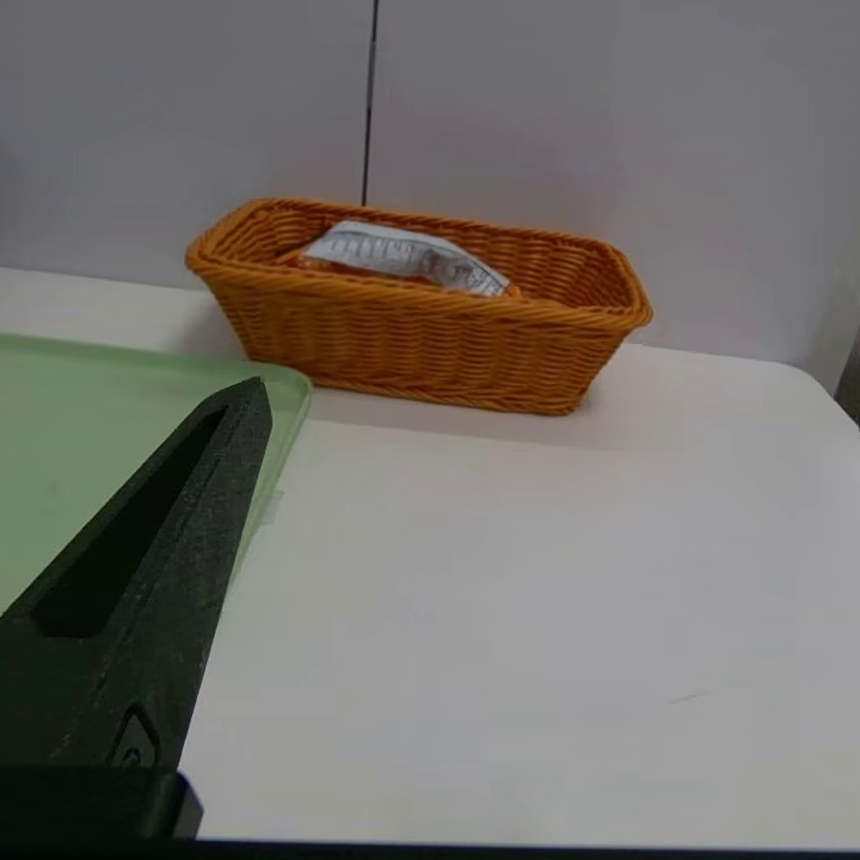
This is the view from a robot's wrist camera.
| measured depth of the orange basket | 49 centimeters |
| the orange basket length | 26 centimeters |
